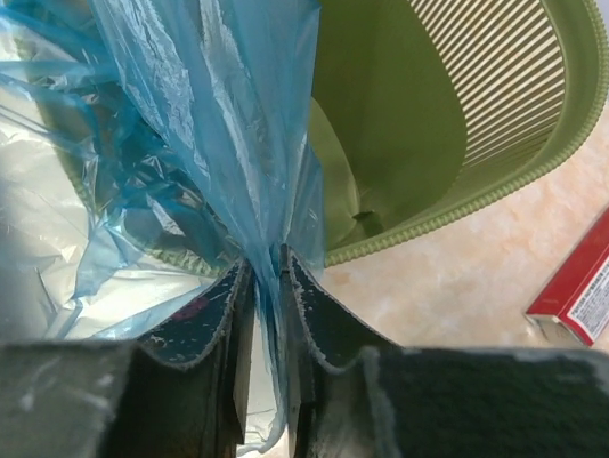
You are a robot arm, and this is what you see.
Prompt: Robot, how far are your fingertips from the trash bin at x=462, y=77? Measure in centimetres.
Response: 21.8

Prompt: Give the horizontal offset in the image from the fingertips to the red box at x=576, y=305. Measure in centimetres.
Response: right by 29.6

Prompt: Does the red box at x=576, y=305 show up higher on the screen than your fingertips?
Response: no

